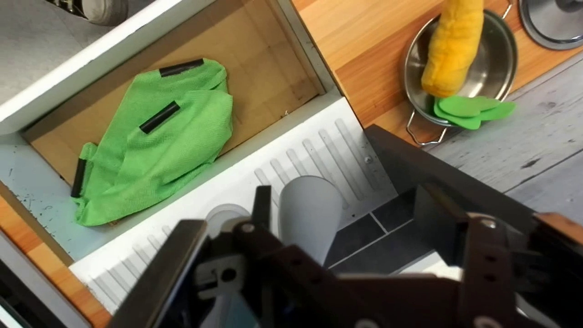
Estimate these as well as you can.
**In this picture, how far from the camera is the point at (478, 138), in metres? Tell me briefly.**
0.276 m, roughly.

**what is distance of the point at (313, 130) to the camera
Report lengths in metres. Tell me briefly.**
Its depth is about 0.313 m.

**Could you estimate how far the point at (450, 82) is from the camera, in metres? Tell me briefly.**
Roughly 0.267 m from the viewpoint.

